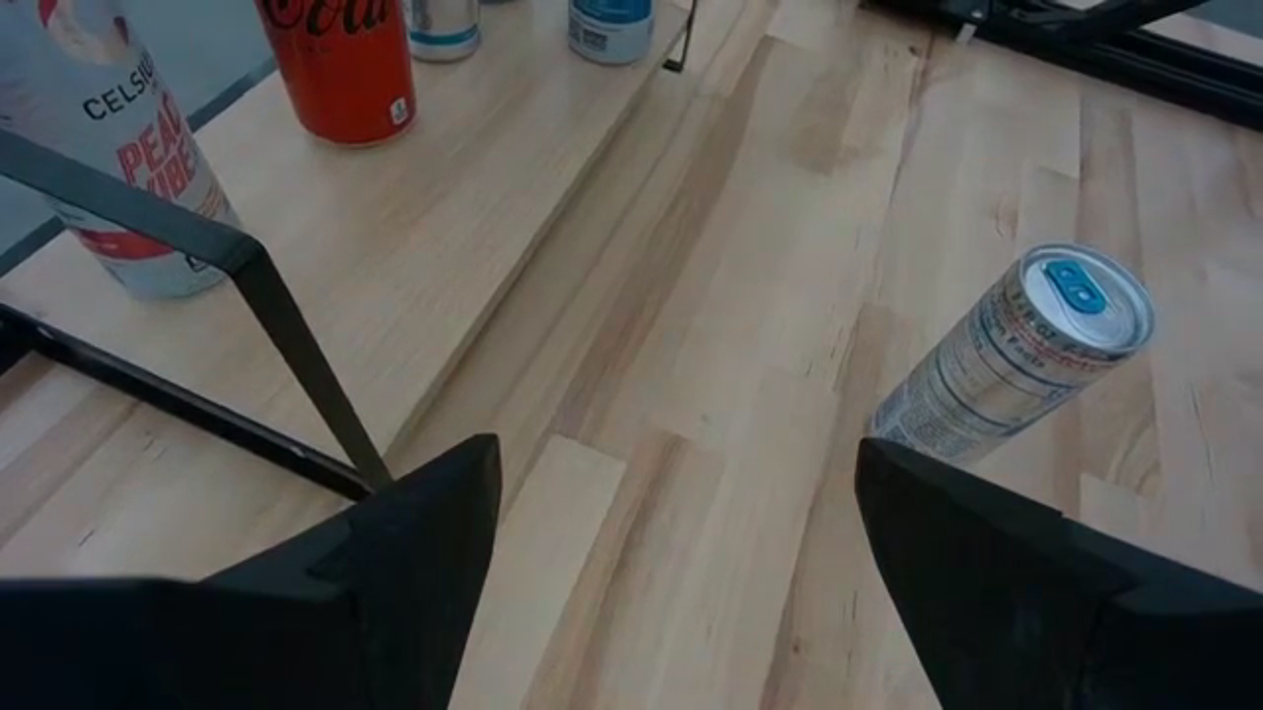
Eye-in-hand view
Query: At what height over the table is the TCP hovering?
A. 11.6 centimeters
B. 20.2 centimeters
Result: B.
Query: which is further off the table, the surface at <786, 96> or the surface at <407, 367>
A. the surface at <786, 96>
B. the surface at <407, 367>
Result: B.
